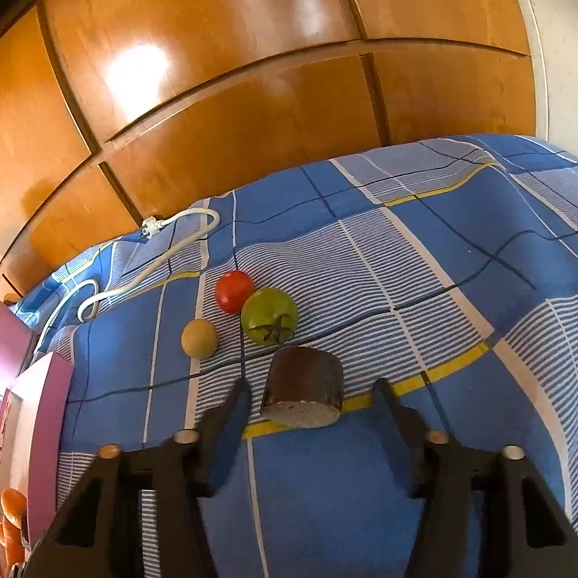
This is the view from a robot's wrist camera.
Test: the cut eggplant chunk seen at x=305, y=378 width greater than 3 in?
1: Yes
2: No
2: No
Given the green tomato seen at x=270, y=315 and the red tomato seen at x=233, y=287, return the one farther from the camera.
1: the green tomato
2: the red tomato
2: the red tomato
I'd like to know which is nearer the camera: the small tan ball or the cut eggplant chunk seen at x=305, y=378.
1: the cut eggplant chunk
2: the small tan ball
1: the cut eggplant chunk
